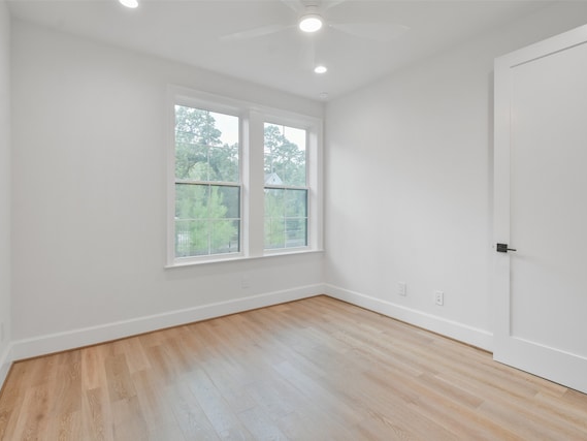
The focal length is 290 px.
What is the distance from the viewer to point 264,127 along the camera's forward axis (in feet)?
12.1

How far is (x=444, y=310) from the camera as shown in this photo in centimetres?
292

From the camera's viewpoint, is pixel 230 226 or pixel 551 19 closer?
pixel 551 19

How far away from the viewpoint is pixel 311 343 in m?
2.67

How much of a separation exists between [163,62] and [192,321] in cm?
267

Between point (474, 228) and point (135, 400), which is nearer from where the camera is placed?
point (135, 400)

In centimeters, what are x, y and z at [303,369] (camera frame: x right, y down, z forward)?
(7, 112, 223)

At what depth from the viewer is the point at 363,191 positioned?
3.70m

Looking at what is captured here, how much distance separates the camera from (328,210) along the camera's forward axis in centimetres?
417

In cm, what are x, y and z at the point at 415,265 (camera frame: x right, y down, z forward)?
(127, 48, 317)

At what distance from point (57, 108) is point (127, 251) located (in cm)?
134

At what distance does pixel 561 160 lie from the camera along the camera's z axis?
213cm

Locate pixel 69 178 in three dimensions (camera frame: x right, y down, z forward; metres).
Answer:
(-1.93, -0.36, 2.43)

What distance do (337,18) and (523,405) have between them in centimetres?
293

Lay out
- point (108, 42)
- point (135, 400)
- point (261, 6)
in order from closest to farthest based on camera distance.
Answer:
point (135, 400)
point (261, 6)
point (108, 42)

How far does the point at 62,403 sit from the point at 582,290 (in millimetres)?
3430

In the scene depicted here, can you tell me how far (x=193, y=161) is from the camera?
125 inches

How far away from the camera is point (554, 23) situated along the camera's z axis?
225 centimetres

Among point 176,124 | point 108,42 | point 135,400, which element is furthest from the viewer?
point 176,124

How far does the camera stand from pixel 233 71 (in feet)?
10.5

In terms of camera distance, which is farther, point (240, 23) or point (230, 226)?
point (230, 226)

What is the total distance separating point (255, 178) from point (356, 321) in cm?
199

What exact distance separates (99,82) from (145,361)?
245 centimetres
